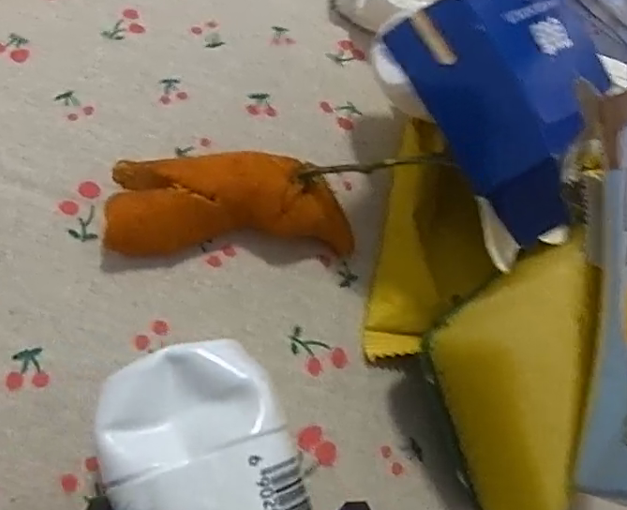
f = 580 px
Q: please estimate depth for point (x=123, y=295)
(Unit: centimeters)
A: about 14.1 cm
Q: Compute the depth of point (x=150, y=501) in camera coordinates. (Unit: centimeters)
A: about 9.2 cm
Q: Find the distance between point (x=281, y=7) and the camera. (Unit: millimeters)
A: about 220 mm
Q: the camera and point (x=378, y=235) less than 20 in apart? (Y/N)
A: Y
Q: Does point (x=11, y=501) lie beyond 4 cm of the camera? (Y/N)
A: Y
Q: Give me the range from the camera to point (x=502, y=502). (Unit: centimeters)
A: about 13.7 cm
